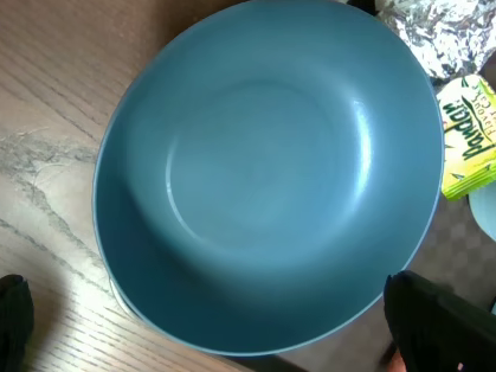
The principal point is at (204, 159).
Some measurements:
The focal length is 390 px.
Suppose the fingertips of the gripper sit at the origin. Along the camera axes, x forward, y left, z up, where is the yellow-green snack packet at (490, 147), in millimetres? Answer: (136, -174, 41)
